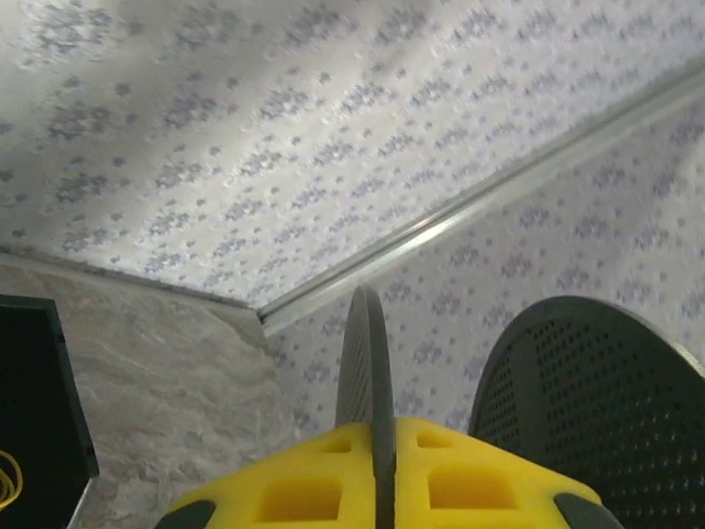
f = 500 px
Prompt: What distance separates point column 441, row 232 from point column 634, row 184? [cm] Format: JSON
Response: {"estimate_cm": 31.0}

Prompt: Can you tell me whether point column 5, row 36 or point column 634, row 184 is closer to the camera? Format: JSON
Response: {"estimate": "point column 5, row 36"}

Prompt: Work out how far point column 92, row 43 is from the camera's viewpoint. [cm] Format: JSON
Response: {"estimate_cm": 34.8}

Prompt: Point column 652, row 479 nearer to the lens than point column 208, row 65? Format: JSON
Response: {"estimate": true}

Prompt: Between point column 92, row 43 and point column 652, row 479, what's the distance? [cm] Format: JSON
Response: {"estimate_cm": 39.9}

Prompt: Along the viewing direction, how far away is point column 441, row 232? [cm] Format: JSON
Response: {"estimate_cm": 85.1}

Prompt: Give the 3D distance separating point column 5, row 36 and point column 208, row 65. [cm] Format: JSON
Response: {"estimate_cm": 13.4}

